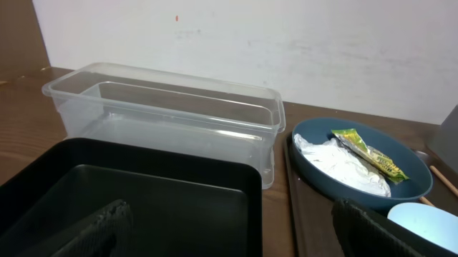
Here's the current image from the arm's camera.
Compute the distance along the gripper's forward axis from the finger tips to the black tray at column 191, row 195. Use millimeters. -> Around 168 millimeters to go.
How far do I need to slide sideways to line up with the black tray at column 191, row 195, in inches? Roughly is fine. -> From here, 2 inches to the left.
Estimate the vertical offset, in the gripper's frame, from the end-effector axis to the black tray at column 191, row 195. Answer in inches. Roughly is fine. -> Go 6 inches down.
